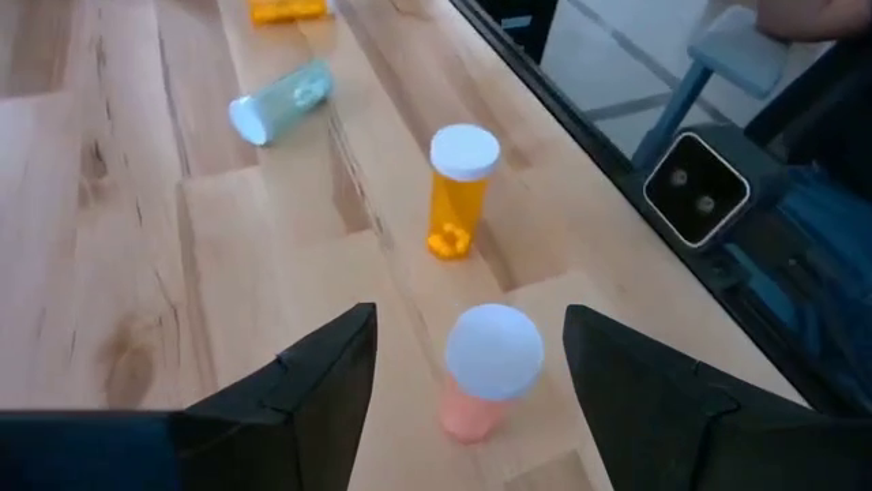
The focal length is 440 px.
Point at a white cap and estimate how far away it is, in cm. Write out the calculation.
Pixel: (465, 145)
Endpoints: (431, 152), (499, 152)
Span in pixels = 499 - 431 = 68 px
Real span ≈ 2.6 cm
Depth = focal length * real span / span in pixels = 440 * 2.6 / 68 = 16.8 cm
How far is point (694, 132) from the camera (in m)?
0.20
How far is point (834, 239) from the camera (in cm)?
19.4
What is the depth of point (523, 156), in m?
0.26
